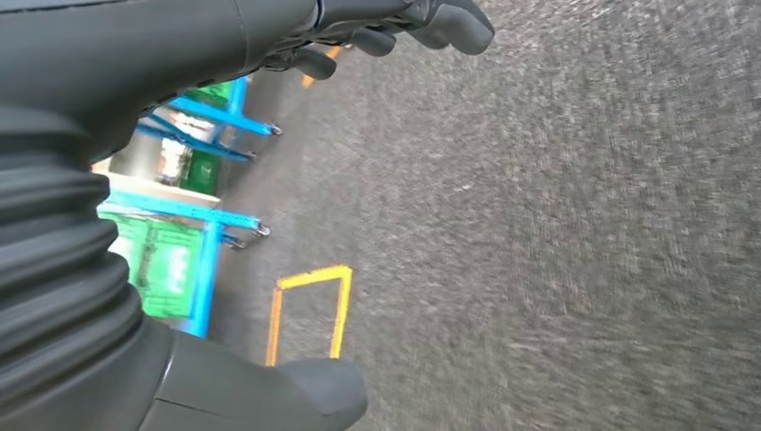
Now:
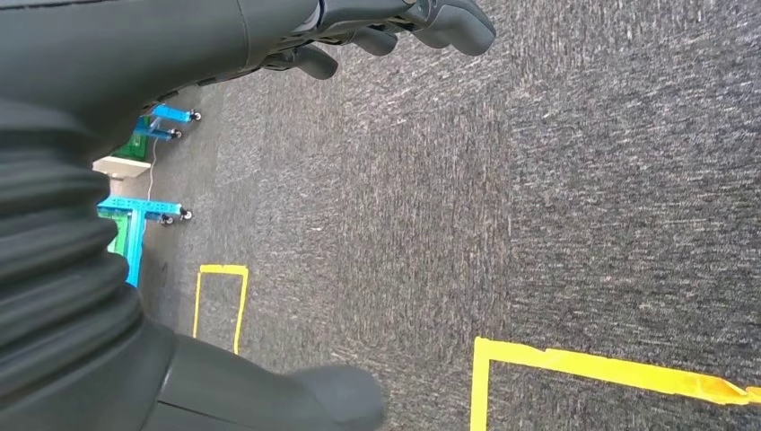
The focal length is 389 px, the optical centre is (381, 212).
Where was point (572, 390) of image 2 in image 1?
out of view
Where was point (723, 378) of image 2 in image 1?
out of view
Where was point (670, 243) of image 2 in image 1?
out of view
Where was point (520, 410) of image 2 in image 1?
out of view
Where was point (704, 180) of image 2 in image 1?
out of view
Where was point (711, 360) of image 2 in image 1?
out of view
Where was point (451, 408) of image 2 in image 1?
out of view
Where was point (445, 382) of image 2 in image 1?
out of view
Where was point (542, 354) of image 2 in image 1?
out of view
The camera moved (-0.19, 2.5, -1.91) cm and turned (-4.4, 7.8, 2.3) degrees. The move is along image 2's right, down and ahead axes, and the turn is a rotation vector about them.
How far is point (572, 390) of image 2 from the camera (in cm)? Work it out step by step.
Match in image 1: out of view, so can't triangulate
Depth ≈ 45.8 cm
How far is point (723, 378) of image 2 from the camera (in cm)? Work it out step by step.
Match in image 1: out of view, so can't triangulate
Depth ≈ 36.0 cm
